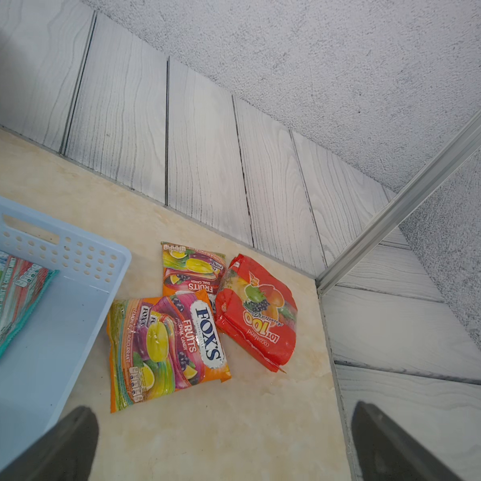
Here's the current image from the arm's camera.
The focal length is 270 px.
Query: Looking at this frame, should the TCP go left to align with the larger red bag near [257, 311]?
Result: Nope
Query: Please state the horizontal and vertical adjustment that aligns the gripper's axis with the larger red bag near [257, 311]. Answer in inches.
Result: 1.8 in to the right, 6.9 in down
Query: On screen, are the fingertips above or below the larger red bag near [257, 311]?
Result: Below
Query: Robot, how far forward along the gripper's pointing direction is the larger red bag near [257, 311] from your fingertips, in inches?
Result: Approximately 11.1 in
